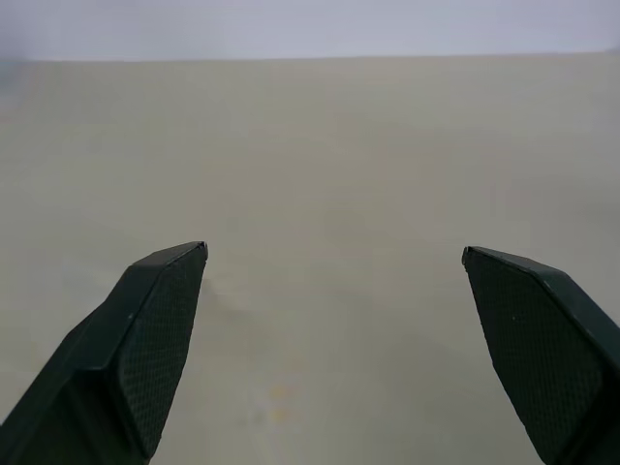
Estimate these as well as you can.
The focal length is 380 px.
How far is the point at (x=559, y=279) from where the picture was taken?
Around 7.2 centimetres.

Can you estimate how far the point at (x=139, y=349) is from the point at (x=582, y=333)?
Around 7.2 centimetres.

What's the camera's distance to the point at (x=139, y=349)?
Around 6.3 centimetres.

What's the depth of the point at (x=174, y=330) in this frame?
Around 7.6 centimetres.

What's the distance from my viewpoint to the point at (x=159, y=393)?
Around 6.8 centimetres.

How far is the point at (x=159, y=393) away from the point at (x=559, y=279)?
Around 7.8 centimetres.

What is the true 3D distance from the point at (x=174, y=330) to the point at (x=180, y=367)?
Around 0.9 centimetres.

